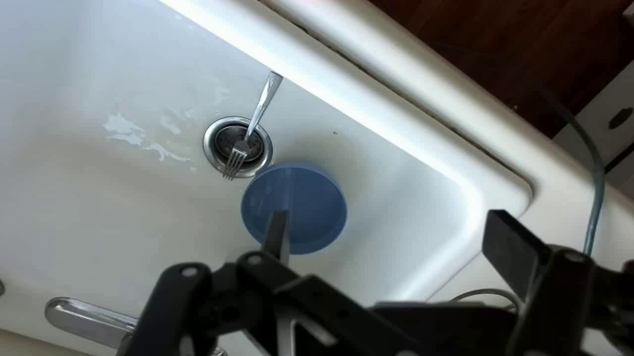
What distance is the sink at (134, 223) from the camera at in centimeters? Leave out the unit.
66
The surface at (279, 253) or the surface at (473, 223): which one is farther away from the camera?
surface at (473, 223)
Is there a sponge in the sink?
No, there is no sponge visible in the sink.
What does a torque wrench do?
It tightens a fastener to a chosen amount of torque.
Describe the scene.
A wrist or gripper camera looks down into a white sink, with a fork lying across the metal drain and a round blue container beside it. Black gripper parts fill the bottom edge, near a metal faucet. Past the sink's rim, a dark reddish-brown wood surface shows at the upper right.
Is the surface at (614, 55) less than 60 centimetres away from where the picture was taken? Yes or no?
no
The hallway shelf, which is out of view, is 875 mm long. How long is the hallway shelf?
875 mm
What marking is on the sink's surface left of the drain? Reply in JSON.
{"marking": "irregular whitish patches"}
